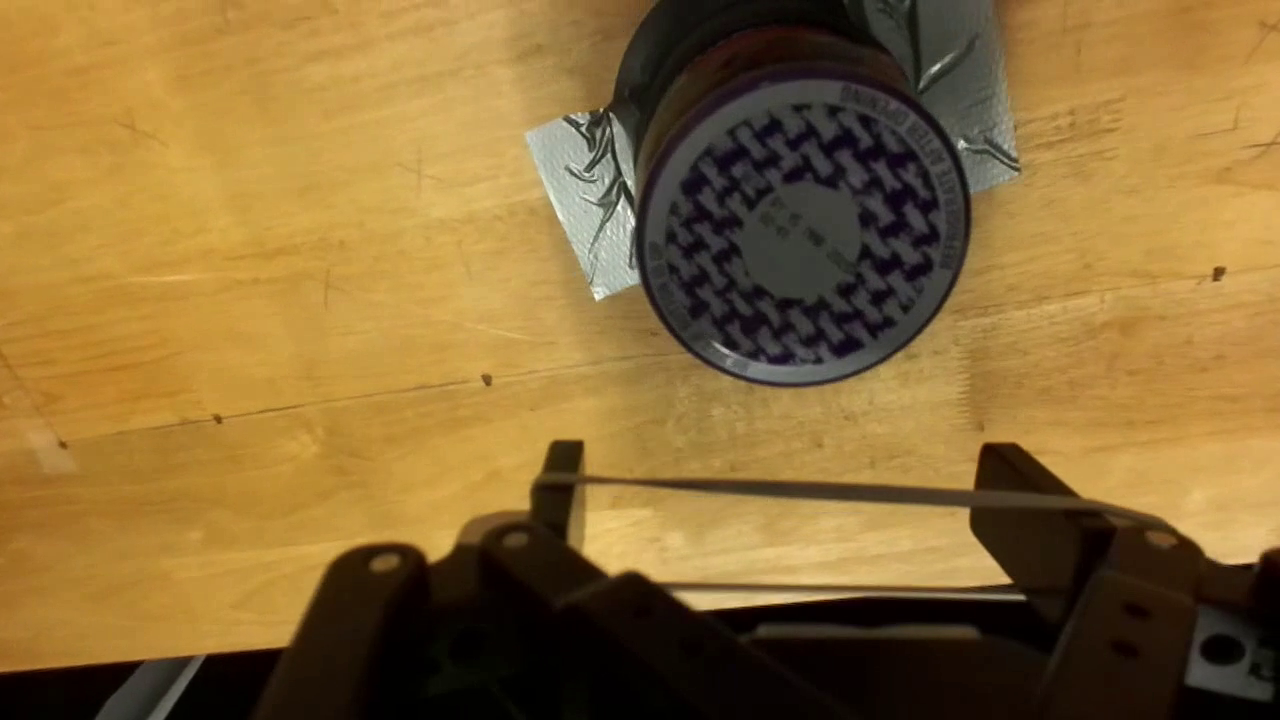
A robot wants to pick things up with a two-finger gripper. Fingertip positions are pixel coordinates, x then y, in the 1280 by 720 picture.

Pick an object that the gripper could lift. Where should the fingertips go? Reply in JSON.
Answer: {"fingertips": [[755, 452], [769, 509]]}

